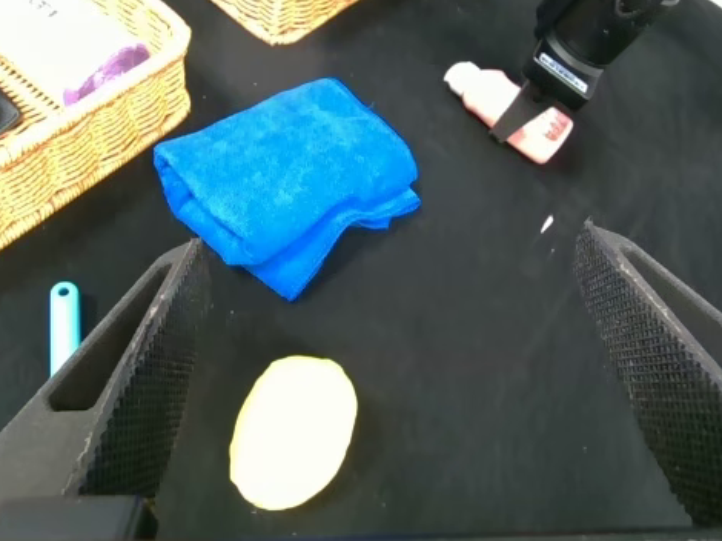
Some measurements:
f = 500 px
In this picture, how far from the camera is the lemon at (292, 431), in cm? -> approx. 24.6 cm
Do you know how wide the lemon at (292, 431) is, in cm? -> approx. 5.9 cm
